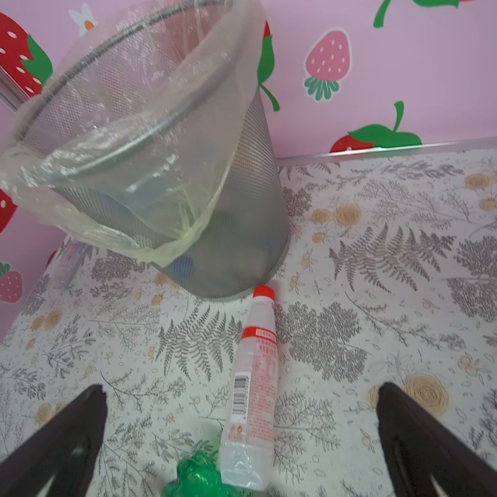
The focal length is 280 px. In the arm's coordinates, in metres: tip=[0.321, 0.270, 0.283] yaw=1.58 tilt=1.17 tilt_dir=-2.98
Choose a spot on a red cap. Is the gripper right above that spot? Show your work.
Red cap: pixel (261, 292)
Spot straight below the gripper: (328, 452)
Offset right in the picture ~ -0.051 m
Offset up in the picture ~ 0.168 m
Picture right, in the arm's axes = (cos(yaw), sin(yaw)) = (cos(1.58), sin(1.58)) = (-0.009, 1.000)
Picture up, in the arm's axes = (-sin(yaw), cos(yaw)) = (-1.000, -0.009)
Move = offset right * picture right + offset up * picture up = -0.051 * (-0.009, 1.000) + 0.168 * (-1.000, -0.009) = (-0.168, -0.053) m
New position = tip + move = (0.321, 0.270) + (-0.168, -0.053) = (0.153, 0.217) m
Length of the move = sqrt((-0.168)**2 + (-0.053)**2) = 0.176 m
Lined up (within 0.02 m)? 0.176 >= 0.02, so no
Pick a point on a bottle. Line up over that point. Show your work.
Bottle: pixel (248, 433)
Spot straight below the gripper: (328, 452)
Offset right in the picture ~ -0.067 m
Offset up in the picture ~ 0.013 m
Picture right, in the arm's axes = (cos(yaw), sin(yaw)) = (cos(1.58), sin(1.58)) = (-0.009, 1.000)
Picture up, in the arm's axes = (-sin(yaw), cos(yaw)) = (-1.000, -0.009)
Move = offset right * picture right + offset up * picture up = -0.067 * (-0.009, 1.000) + 0.013 * (-1.000, -0.009) = (-0.012, -0.067) m
New position = tip + move = (0.321, 0.270) + (-0.012, -0.067) = (0.309, 0.203) m
Length of the move = sqrt((-0.012)**2 + (-0.067)**2) = 0.068 m
Lined up already (within 0.02 m)? 0.068 >= 0.02, so no
